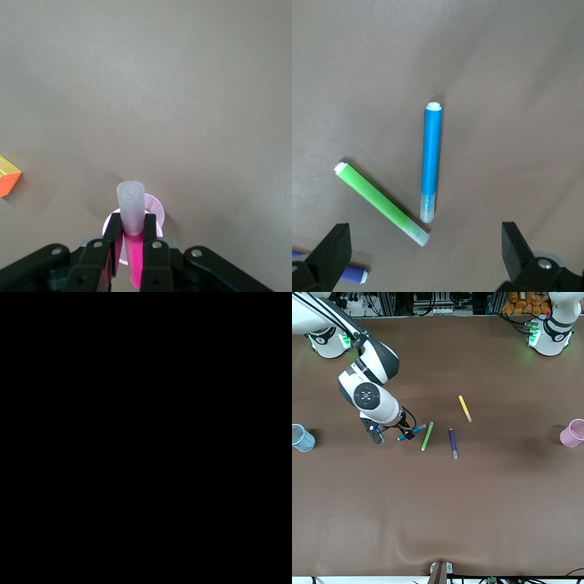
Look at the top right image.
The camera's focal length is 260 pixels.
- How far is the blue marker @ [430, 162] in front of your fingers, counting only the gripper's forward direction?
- 0.104 m
